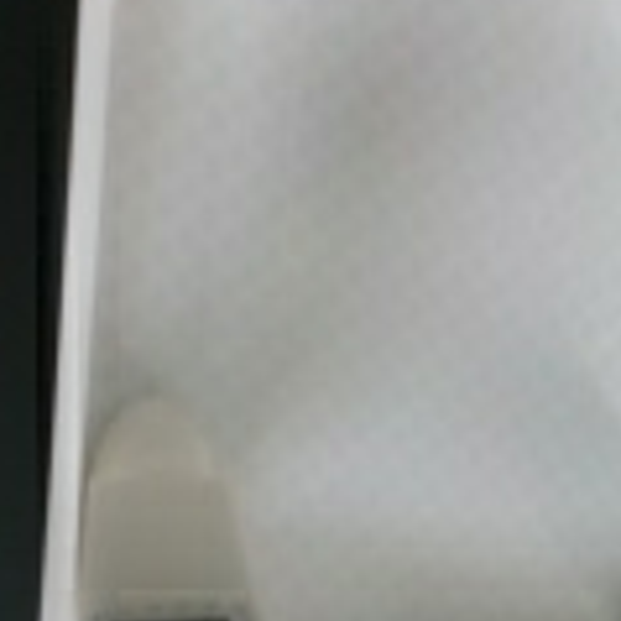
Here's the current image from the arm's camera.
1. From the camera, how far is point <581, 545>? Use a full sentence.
From the lens, point <581, 545> is about 24.3 centimeters away.
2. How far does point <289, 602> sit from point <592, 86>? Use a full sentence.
Measured in 3D, the distance from point <592, 86> to point <289, 602> is 11.2 centimeters.
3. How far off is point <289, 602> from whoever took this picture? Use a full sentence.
The z-distance from the camera to point <289, 602> is 22.4 centimeters.
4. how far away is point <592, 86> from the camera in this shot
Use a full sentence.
The camera is separated from point <592, 86> by 22.6 centimeters.
